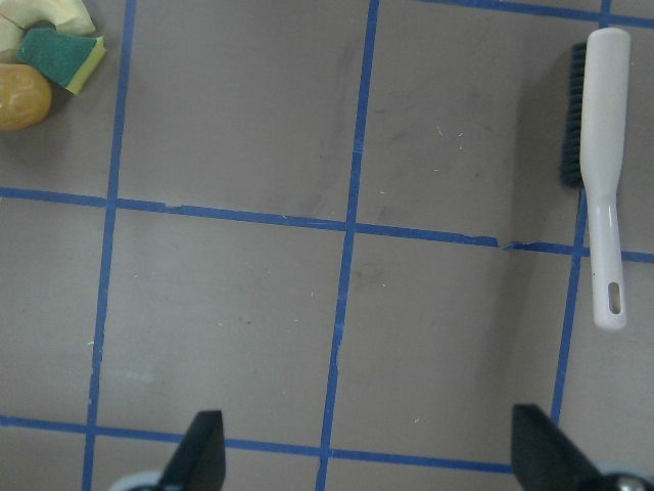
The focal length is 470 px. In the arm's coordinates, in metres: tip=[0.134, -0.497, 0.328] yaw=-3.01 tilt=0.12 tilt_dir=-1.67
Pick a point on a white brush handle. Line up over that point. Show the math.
White brush handle: pixel (607, 50)
Where the gripper would land: (335, 308)
Offset right in the image ≈ 0.254 m
Offset up in the image ≈ 0.238 m
Image right, in the arm's axes = (cos(yaw), sin(yaw)) = (cos(-3.01), sin(-3.01)) = (-0.991, -0.131)
Image up, in the arm's axes = (-sin(yaw), cos(yaw)) = (0.131, -0.991)
Move = offset right × image right + offset up × image up = 0.254 × (-0.991, -0.131) + 0.238 × (0.131, -0.991) = (-0.221, -0.269) m
Target = tip + move = (0.134, -0.497) + (-0.221, -0.269) = (-0.087, -0.766) m
Distance to move = √((-0.221)² + (-0.269)²) = 0.348 m
Lined up before moving (within 0.02 m)? 0.348 ≥ 0.02, so no
